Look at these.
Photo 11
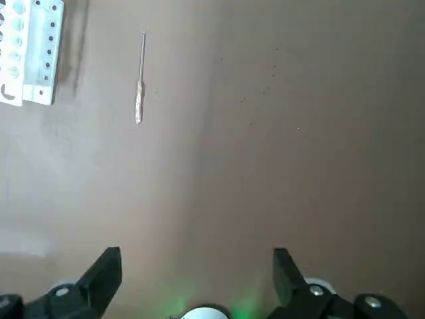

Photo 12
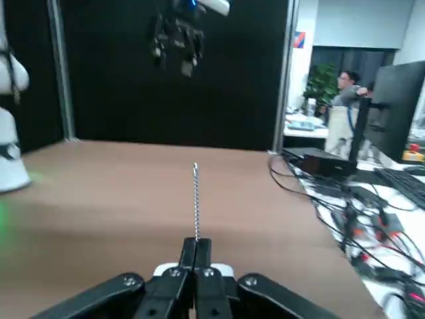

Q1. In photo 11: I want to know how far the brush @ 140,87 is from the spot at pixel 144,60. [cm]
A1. approx. 5.9 cm

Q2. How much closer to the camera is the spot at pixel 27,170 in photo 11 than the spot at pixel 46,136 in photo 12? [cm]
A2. 69.2 cm

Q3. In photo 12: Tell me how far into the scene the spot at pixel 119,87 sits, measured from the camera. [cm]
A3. approx. 138.1 cm

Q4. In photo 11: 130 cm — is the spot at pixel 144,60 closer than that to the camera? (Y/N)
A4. Y

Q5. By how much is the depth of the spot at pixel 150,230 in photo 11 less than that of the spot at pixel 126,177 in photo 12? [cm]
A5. 31.1 cm

